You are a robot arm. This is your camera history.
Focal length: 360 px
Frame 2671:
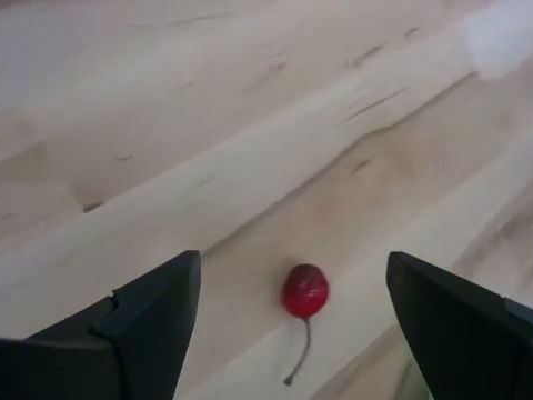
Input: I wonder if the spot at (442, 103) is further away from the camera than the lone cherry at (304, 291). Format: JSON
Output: {"answer": true}
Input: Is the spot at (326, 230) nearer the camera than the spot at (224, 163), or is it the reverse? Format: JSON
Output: {"answer": "spot at (224, 163)"}
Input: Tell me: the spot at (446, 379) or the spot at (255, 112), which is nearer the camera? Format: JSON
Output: {"answer": "spot at (446, 379)"}
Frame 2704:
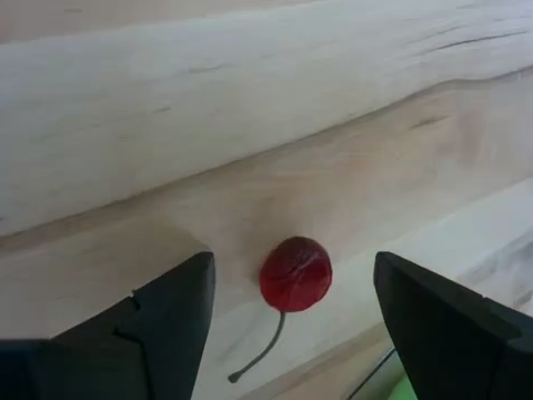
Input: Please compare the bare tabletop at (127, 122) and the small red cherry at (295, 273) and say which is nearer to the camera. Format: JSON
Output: {"answer": "bare tabletop"}
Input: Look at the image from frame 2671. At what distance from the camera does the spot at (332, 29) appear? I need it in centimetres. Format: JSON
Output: {"answer_cm": 17.6}
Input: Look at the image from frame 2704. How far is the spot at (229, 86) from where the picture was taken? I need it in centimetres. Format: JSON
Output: {"answer_cm": 9.2}
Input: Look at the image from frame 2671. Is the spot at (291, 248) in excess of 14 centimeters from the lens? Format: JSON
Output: {"answer": true}
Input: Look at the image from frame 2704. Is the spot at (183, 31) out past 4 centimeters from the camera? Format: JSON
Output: {"answer": true}
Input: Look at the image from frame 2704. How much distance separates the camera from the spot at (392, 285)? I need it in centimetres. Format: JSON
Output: {"answer_cm": 9.3}
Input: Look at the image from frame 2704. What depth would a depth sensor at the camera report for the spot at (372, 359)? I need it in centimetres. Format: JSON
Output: {"answer_cm": 17.2}
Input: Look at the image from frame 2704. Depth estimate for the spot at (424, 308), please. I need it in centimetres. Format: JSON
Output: {"answer_cm": 7.8}
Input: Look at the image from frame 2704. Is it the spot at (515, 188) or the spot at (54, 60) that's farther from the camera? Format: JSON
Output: {"answer": "spot at (515, 188)"}
